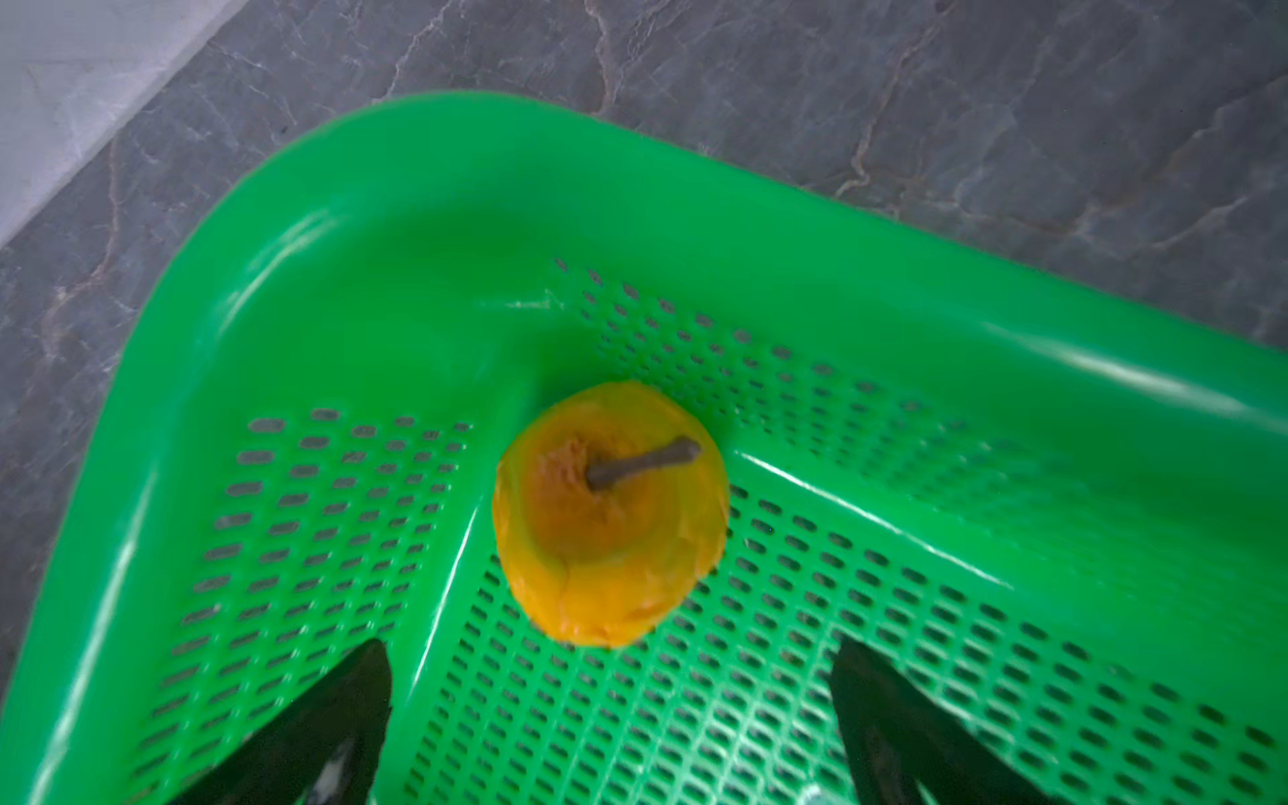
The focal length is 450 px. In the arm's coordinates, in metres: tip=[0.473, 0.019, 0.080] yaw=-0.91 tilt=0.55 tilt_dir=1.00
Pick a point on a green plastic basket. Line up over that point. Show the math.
Green plastic basket: pixel (1075, 605)
Going straight down, the gripper lands at: (634, 634)
Gap right in the image ~ 0.121 m
Gap up in the image ~ 0.000 m
Image right, in the arm's axes = (cos(yaw), sin(yaw)) = (cos(-0.91), sin(-0.91)) = (0.614, -0.790)
Image up, in the arm's axes = (-sin(yaw), cos(yaw)) = (0.790, 0.614)
Move = gap right * image right + gap up * image up = 0.121 * (0.614, -0.790) + 0.000 * (0.790, 0.614) = (0.074, -0.096) m
Target = tip + move = (0.473, 0.019) + (0.074, -0.096) = (0.547, -0.077) m
Length of the move = sqrt(0.074**2 + (-0.096)**2) = 0.121 m
Already lined up (within 0.02 m)? 0.121 >= 0.02, so no
